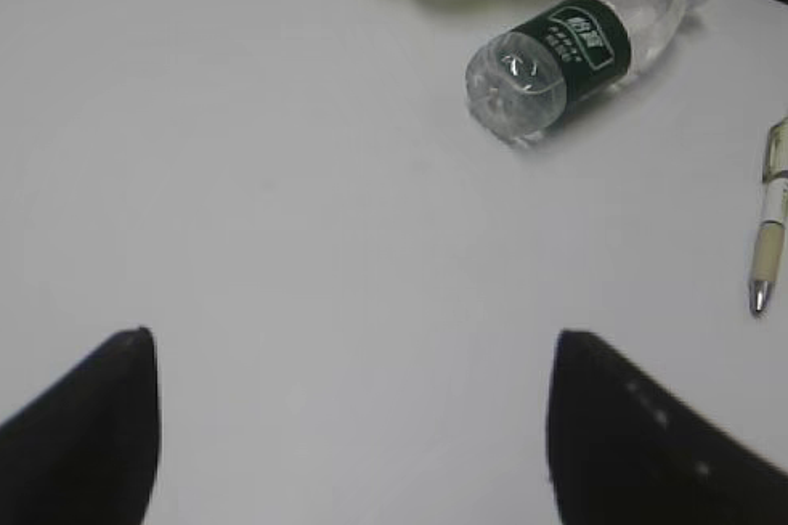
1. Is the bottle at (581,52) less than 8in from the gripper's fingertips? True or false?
false
